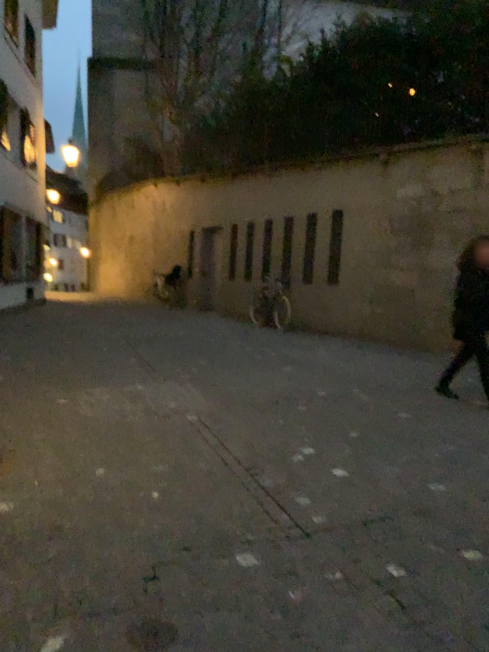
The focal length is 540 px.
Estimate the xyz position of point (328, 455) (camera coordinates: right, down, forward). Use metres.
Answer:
(0.61, 0.99, 3.91)

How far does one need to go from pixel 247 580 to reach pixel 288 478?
3.83ft

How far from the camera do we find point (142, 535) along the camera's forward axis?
273 centimetres

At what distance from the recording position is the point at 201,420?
15.3 ft

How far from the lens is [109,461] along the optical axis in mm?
3688

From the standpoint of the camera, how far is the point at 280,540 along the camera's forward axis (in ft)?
9.02

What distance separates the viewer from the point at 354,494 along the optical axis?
3.30 m

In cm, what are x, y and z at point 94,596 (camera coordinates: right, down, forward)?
(-61, 112, 220)

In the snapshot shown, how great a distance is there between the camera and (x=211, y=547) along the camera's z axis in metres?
2.64

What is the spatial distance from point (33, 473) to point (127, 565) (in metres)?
1.28

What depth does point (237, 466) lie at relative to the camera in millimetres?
3693

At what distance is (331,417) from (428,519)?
181cm

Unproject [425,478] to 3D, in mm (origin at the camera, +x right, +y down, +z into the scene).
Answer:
(1183, 1040, 3535)

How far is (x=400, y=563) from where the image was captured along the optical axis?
2.57m

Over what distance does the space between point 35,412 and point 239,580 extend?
9.71ft

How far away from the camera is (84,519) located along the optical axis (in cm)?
286
